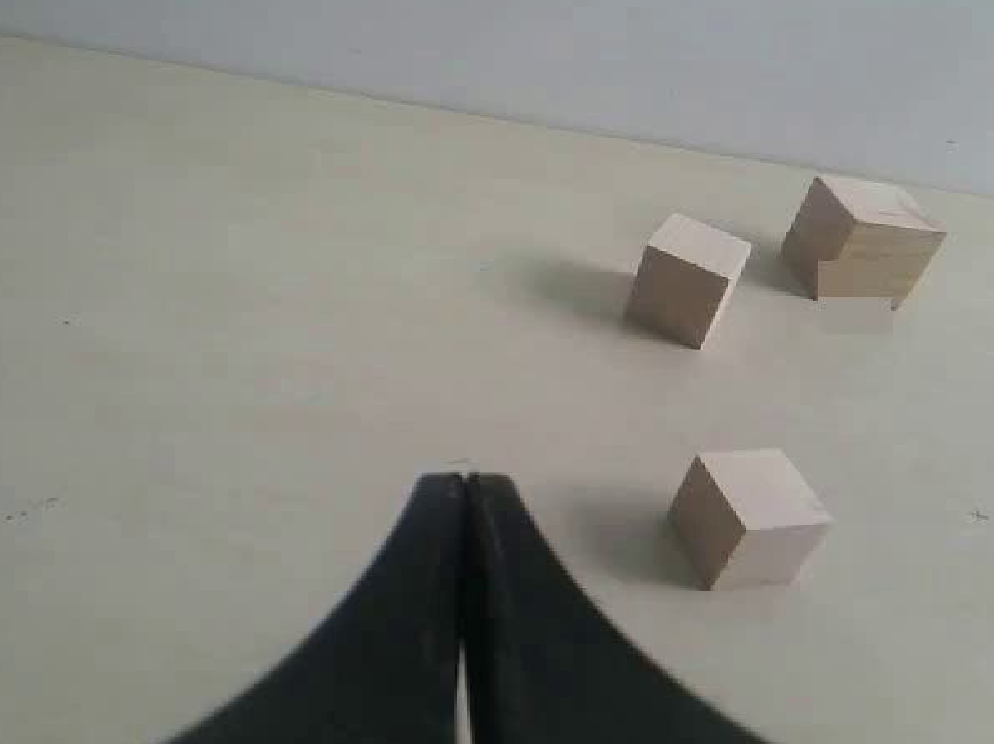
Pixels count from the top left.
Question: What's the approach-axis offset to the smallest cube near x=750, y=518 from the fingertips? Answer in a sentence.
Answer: Along the tool axis, the smallest cube near x=750, y=518 sits beyond the tool tip by 6.3 inches.

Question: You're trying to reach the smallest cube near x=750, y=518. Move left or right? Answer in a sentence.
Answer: Relative to my fingers, the smallest cube near x=750, y=518 is on my right.

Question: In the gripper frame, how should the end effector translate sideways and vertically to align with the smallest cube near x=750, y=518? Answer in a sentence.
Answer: The sideways and vertical offset from the gripper's axis to the smallest cube near x=750, y=518 is 4.2 inches right and 4.2 inches down.

